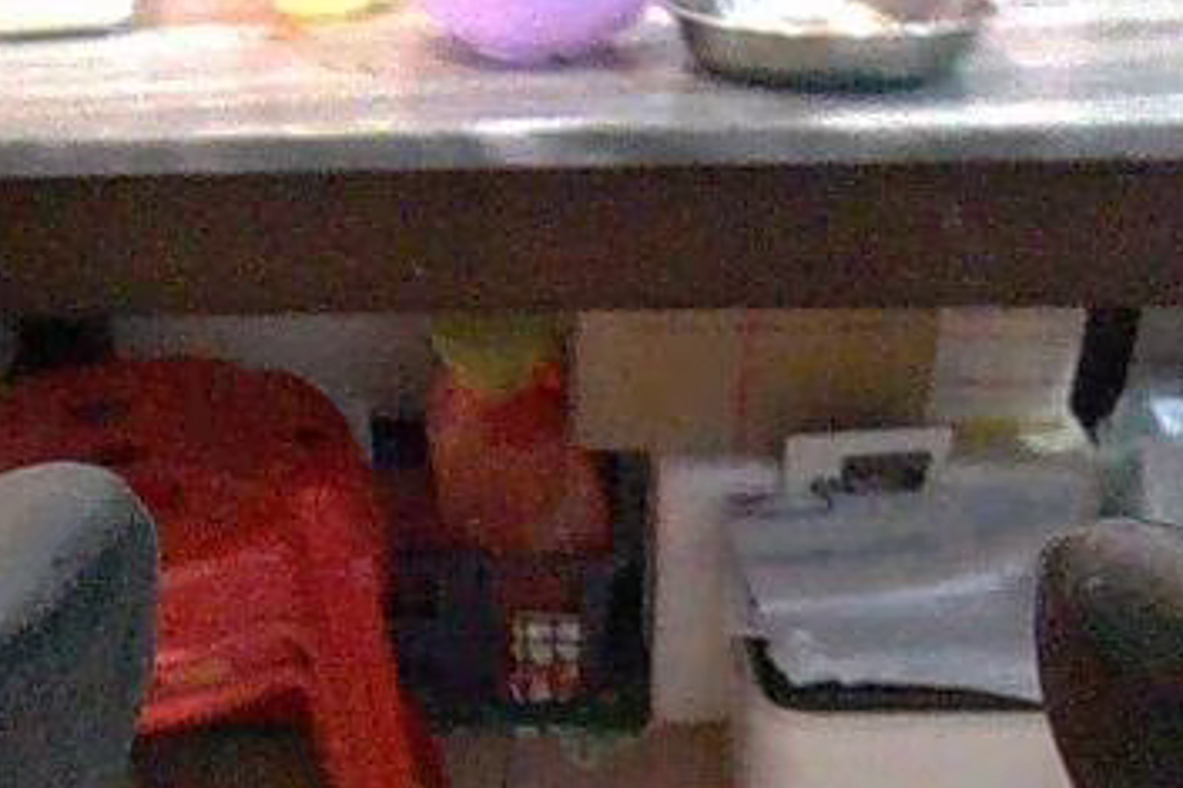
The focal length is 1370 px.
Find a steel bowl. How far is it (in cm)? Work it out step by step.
Position in the image: (836, 51)
Edge pixels: (681, 30), (976, 30)
Size in the image = 976 - 681 = 295 px
Physical size ≈ 12.8 cm
Depth = focal length · physical size / size in the image = 1370 · 12.8 / 295 = 59.4 cm
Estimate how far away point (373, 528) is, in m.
0.85
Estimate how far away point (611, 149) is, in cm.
56.6
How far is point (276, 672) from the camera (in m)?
0.81
